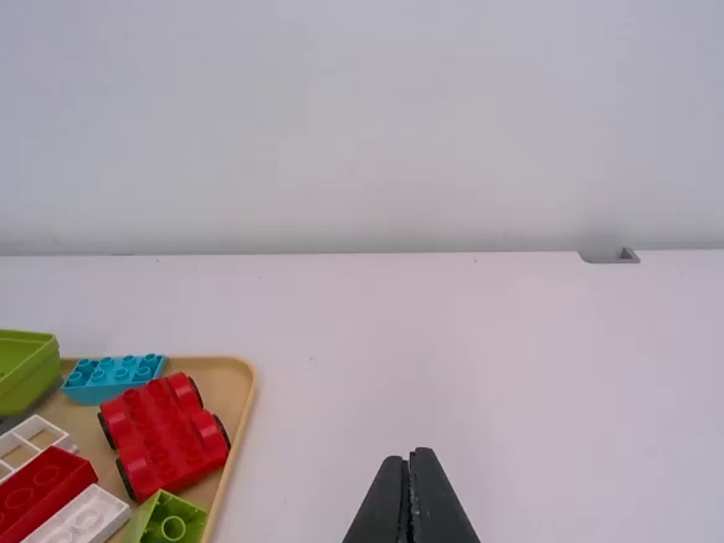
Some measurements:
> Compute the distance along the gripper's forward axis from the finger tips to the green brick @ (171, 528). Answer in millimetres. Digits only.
110
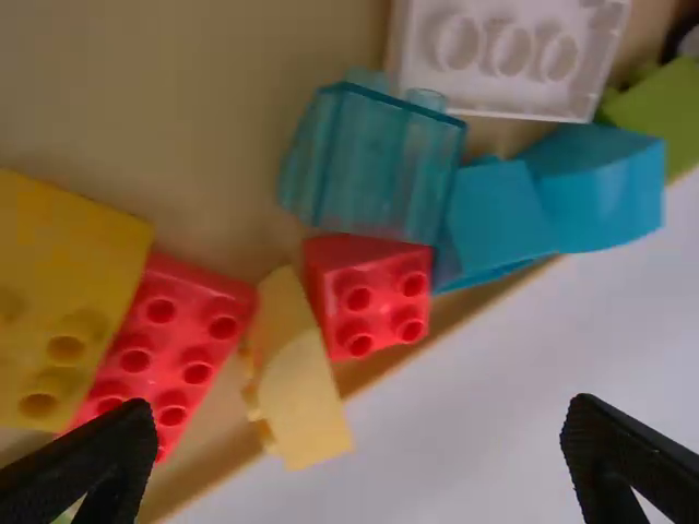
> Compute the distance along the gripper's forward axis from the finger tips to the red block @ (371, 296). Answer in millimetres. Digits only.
33
